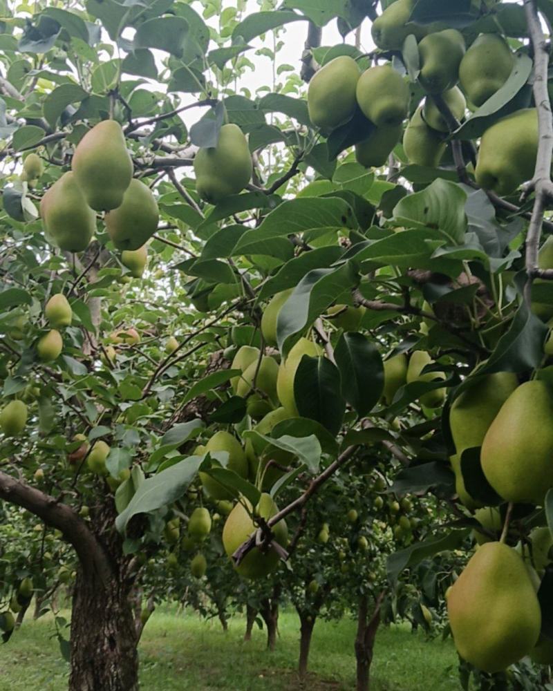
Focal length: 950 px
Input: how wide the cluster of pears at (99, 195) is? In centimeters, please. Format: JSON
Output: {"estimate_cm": 12}
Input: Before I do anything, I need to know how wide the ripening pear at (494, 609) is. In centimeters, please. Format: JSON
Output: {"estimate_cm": 8}
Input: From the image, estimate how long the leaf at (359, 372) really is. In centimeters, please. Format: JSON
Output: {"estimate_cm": 8}
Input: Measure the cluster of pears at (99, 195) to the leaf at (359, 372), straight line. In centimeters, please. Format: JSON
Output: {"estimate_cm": 33}
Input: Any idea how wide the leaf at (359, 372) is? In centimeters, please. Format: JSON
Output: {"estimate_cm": 4}
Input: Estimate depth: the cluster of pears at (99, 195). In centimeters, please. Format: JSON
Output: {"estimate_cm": 98}
